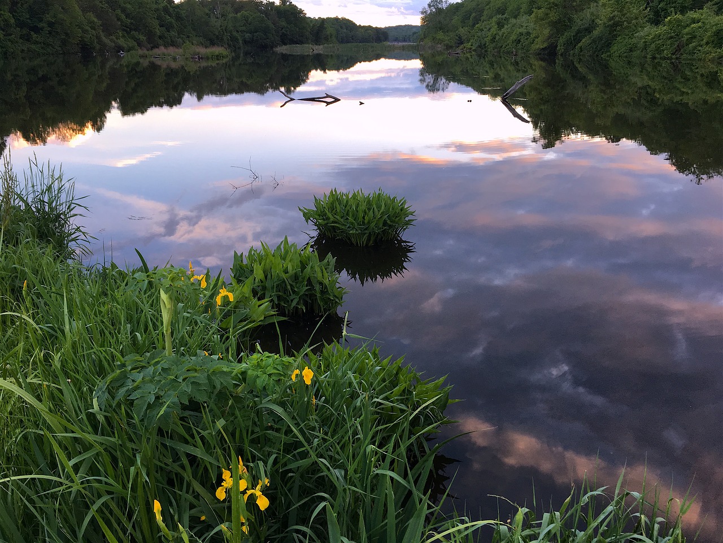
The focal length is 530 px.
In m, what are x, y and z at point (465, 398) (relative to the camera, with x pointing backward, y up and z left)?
(-4.27, -1.03, -0.84)

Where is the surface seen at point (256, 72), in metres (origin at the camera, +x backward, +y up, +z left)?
(-46.66, 17.57, 9.32)

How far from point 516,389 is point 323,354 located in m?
1.76

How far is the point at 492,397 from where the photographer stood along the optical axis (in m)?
4.27

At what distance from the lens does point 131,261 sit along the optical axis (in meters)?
7.42

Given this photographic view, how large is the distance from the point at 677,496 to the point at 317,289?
11.1 feet

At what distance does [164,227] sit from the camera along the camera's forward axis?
8875mm

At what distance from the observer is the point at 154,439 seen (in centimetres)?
212

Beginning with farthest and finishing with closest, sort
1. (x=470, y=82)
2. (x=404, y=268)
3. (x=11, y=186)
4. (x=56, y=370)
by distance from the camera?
1. (x=470, y=82)
2. (x=404, y=268)
3. (x=11, y=186)
4. (x=56, y=370)

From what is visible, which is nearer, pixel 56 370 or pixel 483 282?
pixel 56 370

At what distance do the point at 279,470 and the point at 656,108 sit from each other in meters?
21.4

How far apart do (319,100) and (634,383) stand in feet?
78.3

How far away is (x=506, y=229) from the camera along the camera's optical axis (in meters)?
8.54

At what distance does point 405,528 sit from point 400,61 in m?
82.3

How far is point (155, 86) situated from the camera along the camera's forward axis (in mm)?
31891

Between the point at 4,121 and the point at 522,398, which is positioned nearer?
the point at 522,398

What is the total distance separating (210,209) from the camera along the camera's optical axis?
9859 millimetres

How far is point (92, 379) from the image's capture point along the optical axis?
2629 mm

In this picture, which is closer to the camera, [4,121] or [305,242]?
[305,242]

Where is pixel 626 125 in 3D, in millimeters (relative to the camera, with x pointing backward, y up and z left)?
(-17078, 4711, -8572)

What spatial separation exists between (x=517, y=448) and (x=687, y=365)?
6.62ft

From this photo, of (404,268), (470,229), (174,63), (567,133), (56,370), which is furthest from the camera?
(174,63)

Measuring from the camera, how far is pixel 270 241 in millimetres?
8133
